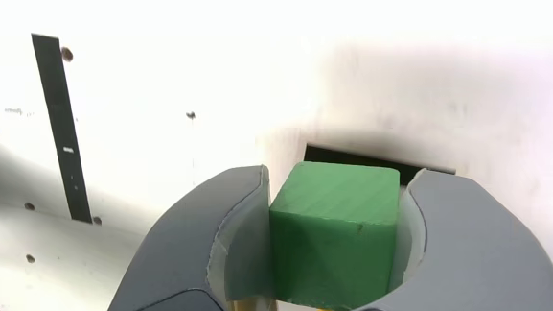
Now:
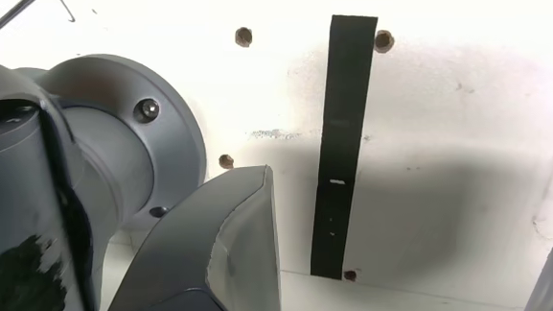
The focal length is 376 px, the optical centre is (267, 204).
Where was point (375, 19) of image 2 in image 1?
[57, 39]
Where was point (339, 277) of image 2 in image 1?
[91, 222]
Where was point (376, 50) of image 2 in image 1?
[64, 59]
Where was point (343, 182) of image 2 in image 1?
[72, 150]
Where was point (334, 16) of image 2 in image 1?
[32, 34]
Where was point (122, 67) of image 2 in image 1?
out of view
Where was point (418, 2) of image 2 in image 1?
[79, 31]
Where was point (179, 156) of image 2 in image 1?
out of view
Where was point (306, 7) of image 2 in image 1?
[13, 26]
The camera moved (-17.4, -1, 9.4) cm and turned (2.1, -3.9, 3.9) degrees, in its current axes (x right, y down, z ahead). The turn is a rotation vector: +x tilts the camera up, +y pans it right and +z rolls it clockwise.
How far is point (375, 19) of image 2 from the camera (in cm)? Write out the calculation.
Same point in image 1: (57, 39)
Lens distortion: small
Without the rotation = (57, 39) rotated by (-2.1, 3.9, -3.9) degrees = (82, 74)
Shift in x = 82 − 375 = -293 px
Pixels from centre = 82 − 267 = -185 px
Depth = (focal length × move right − pixels from centre × move ahead) ÷ shift = (376 × (-17.4) − (-185) × 9.4) ÷ (-293) = (-6542.4 − (-1739)) ÷ (-293) = -4803.4 ÷ (-293) = 16.4 cm
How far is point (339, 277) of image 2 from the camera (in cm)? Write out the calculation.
Same point in image 1: (91, 222)
Lens distortion: small
Without the rotation = (91, 222) rotated by (-2.1, 3.9, -3.9) degrees = (123, 246)
Shift in x = 123 − 339 = -216 px
Pixels from centre = 123 − 267 = -144 px
Depth = (focal length × move right − pixels from centre × move ahead) ÷ shift = (376 × (-17.4) − (-144) × 9.4) ÷ (-216) = (-6542.4 − (-1353.6)) ÷ (-216) = -5188.8 ÷ (-216) = 24.0 cm
